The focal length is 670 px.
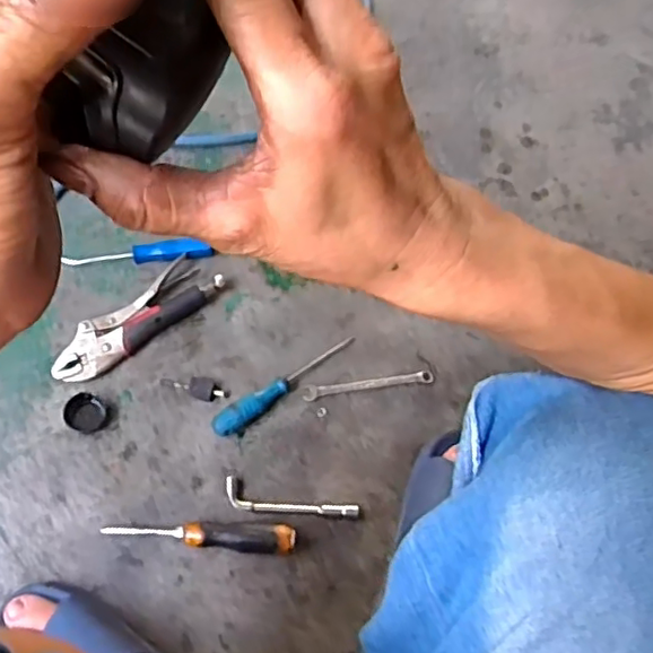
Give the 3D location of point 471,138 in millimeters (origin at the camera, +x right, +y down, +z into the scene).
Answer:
(212, -274, 977)

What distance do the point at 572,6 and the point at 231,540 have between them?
1010 millimetres

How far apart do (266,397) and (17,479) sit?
0.277 metres

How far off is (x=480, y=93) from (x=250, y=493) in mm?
686

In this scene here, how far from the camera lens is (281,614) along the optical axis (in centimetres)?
68.2

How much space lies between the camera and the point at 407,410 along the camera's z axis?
2.560 feet

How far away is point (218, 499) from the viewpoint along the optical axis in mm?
719

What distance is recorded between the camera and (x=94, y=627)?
23.86 inches

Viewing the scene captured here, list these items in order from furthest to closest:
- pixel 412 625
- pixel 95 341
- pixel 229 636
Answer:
pixel 95 341 → pixel 229 636 → pixel 412 625

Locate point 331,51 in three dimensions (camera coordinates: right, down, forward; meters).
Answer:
(0.002, -0.084, 0.204)

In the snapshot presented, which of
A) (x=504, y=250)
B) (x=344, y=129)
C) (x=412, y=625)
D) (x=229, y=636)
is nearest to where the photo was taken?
(x=344, y=129)

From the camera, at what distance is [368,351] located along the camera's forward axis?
2.686 ft

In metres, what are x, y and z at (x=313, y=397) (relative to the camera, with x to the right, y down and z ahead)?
(-0.015, 0.081, 0.770)

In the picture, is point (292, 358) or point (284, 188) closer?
point (284, 188)

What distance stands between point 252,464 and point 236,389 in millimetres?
91

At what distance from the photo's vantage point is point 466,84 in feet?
3.351

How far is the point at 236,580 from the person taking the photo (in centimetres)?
68.8

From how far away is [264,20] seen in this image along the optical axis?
18.6 cm

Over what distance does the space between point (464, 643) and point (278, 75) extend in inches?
10.32

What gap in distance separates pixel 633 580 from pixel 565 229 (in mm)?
726

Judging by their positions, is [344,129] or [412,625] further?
[412,625]

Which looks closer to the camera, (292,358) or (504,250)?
(504,250)

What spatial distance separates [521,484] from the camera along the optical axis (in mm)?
284
